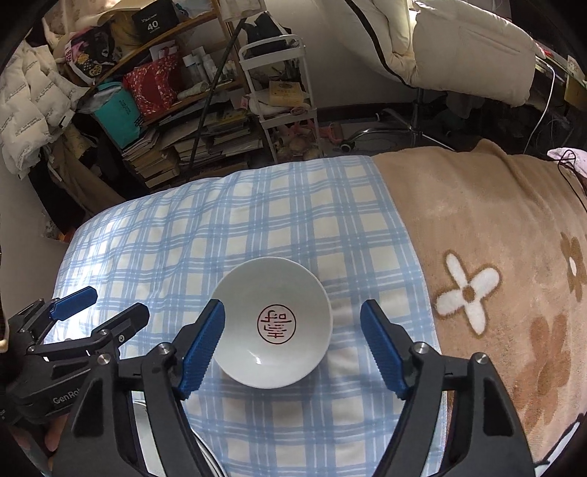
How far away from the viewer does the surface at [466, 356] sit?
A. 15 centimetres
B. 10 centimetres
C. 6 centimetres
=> A
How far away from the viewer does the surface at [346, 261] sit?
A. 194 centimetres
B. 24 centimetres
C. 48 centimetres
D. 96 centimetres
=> B
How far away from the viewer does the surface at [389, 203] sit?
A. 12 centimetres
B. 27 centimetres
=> B
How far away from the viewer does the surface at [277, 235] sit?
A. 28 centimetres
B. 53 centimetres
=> A
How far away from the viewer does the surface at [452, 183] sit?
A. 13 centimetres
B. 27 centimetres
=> B
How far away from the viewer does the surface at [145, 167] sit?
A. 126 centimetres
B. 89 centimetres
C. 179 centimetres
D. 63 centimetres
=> B
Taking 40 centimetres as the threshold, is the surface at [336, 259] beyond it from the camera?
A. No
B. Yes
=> A
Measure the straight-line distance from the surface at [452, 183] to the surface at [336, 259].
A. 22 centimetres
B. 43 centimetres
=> A
